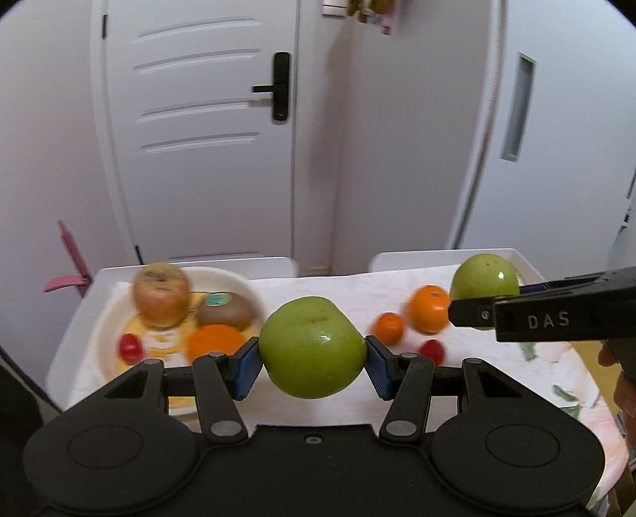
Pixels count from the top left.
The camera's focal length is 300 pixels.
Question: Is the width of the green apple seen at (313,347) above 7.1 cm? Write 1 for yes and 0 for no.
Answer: 0

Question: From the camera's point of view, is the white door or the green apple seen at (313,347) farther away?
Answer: the white door

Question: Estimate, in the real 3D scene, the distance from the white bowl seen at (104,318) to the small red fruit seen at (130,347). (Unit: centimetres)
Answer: 5.8 cm

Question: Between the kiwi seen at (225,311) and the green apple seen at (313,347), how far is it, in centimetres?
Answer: 19.3 cm

